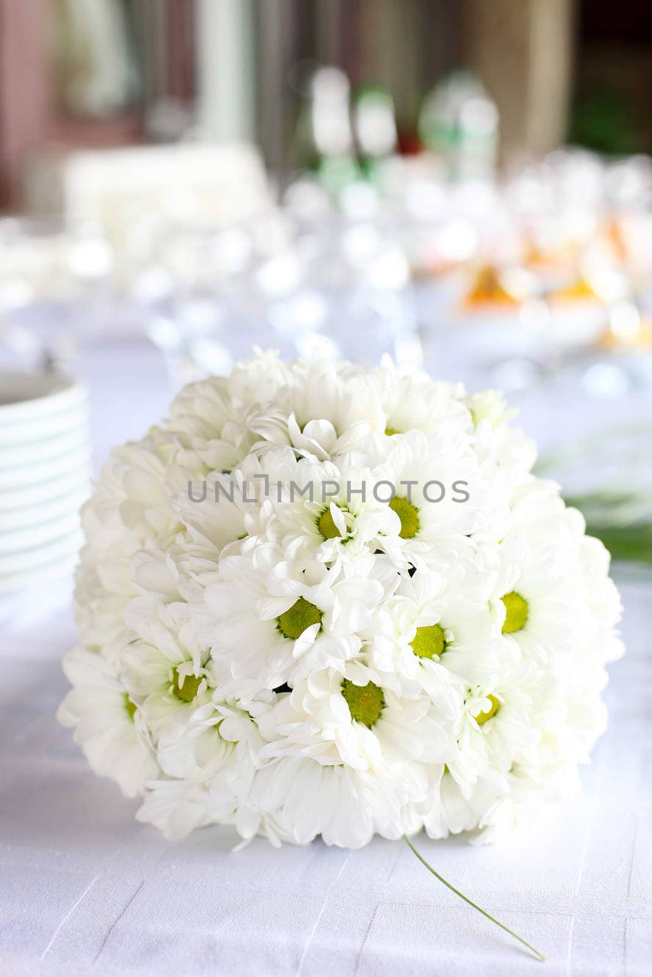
**What does the white flower bouquet measure across? I need it in inches. Tell me briefly.**
Looks like 9.1 inches.

**Please compute the straight-line distance between the blurred bottle at 324,127 and the green stem at 472,903. I need it in inches. Tell me briefly.**
Looks like 103.2 inches.

